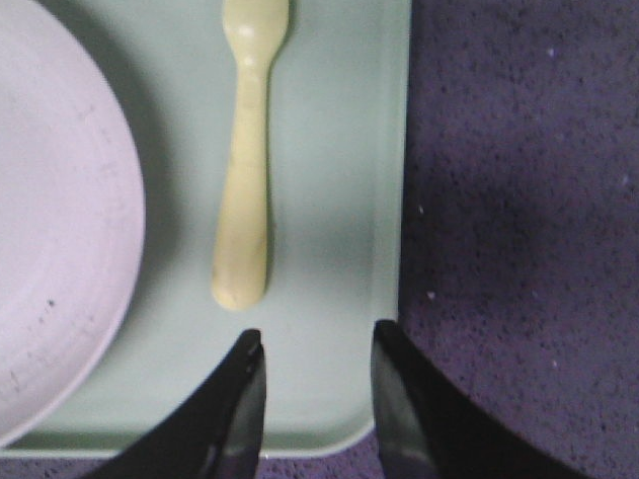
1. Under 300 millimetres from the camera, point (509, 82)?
yes
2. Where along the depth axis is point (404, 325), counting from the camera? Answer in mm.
around 210 millimetres
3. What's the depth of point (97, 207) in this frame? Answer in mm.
around 195 millimetres
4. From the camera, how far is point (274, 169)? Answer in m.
around 0.203 metres
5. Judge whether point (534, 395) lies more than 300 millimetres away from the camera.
no
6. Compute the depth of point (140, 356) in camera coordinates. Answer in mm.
around 206 millimetres
